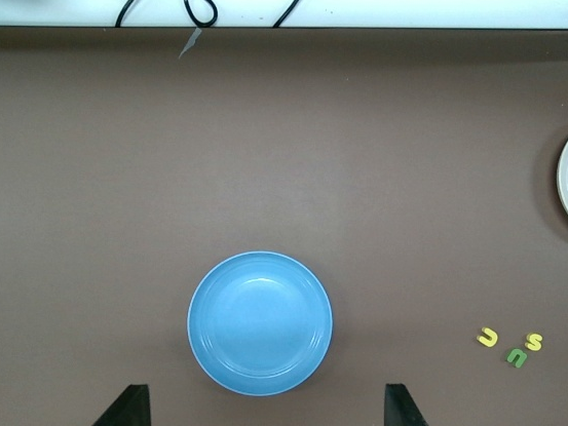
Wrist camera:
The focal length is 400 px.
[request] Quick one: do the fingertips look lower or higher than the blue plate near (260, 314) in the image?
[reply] In the image, the fingertips appear lower than the blue plate near (260, 314).
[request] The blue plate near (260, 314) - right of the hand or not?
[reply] No
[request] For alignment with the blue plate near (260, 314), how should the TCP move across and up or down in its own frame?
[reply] To line the gripper up with the blue plate near (260, 314) in its own frame, it should move 37 mm to the left and 75 mm down.
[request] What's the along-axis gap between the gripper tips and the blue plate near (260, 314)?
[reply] The forward distance from the fingertips along the gripper's pointing direction to the blue plate near (260, 314) is 390 mm.
